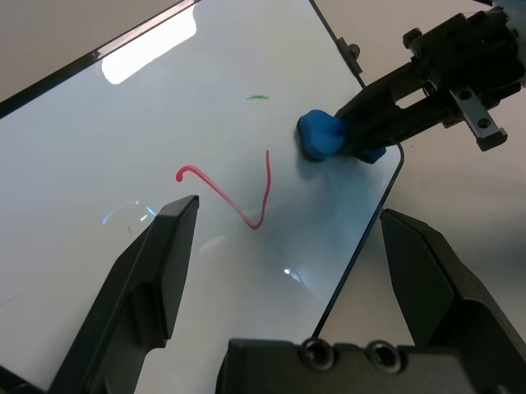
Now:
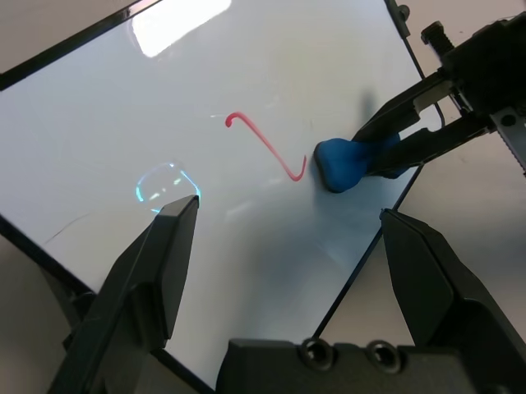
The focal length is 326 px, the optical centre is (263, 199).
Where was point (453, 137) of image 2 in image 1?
moved
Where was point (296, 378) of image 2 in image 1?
on the gripper
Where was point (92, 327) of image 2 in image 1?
on the gripper
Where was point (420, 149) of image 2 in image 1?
moved
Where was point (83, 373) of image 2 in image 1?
on the gripper
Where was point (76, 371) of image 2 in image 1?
on the gripper
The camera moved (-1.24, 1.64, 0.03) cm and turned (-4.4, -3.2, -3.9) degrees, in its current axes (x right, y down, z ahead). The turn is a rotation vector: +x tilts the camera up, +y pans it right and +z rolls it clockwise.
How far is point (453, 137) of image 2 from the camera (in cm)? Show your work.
Same point in image 1: it moved, so can't triangulate
Estimated depth: about 19.0 cm
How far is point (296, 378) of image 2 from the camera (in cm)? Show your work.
Same point in image 1: it moves with the camera, so can't triangulate
Estimated depth: about 5.6 cm
